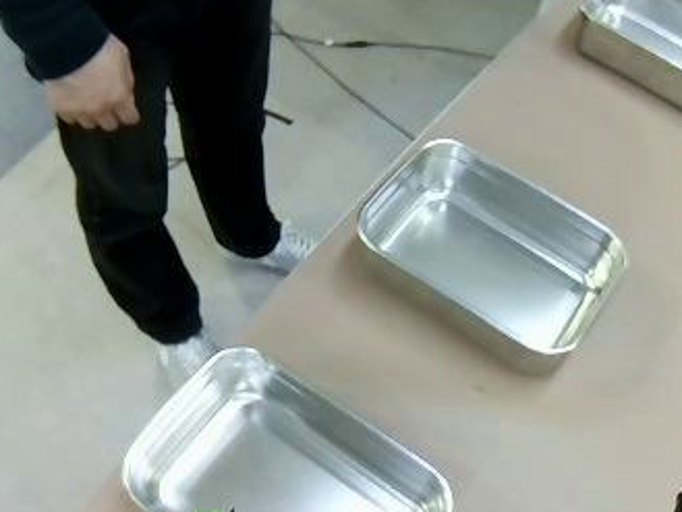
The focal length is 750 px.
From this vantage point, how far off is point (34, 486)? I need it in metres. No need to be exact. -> 1.38
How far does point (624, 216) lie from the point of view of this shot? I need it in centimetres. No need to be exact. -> 63
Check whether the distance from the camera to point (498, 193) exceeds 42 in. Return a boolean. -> False
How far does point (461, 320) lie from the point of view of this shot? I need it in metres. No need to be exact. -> 0.53
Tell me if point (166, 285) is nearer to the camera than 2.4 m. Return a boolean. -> True
